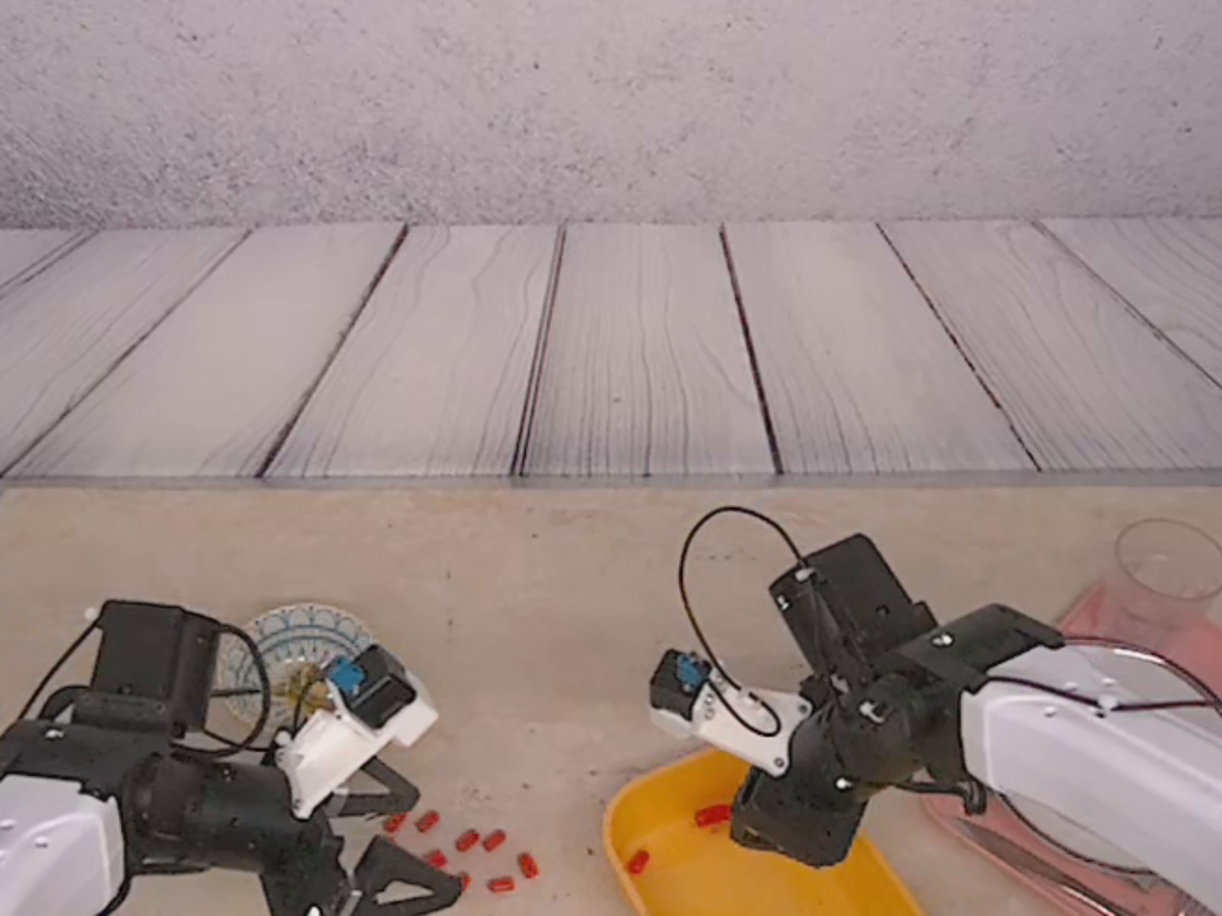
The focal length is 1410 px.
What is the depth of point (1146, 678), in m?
1.059
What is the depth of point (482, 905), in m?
0.981
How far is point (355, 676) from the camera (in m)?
0.728
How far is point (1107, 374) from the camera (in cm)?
119.8
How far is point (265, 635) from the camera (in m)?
1.082
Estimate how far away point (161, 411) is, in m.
1.215
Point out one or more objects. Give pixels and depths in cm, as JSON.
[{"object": "clear plastic cup", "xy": [1172, 575], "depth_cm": 110.3}]
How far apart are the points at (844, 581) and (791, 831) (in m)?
0.159
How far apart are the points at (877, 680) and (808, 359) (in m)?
0.558
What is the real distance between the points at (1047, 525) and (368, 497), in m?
0.587
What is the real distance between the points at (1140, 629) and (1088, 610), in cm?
4.7
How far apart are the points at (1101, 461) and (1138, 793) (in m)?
0.775
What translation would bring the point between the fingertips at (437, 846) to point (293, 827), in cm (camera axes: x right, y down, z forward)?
-7.0, -2.4, -7.6
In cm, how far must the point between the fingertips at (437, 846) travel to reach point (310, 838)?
10.7
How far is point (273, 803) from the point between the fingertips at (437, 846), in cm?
11.8
